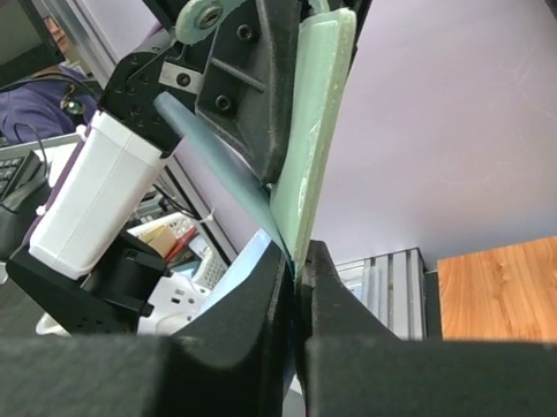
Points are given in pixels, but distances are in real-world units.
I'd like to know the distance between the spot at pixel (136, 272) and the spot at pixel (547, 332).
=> 464 millimeters
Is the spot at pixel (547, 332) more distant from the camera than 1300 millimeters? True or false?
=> false
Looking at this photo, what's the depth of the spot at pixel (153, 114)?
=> 319 millimeters
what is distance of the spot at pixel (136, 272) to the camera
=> 475 millimeters
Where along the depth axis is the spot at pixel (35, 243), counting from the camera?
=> 420 millimeters
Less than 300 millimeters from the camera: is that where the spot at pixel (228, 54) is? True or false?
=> true
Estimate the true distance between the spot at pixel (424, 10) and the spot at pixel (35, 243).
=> 476 millimeters
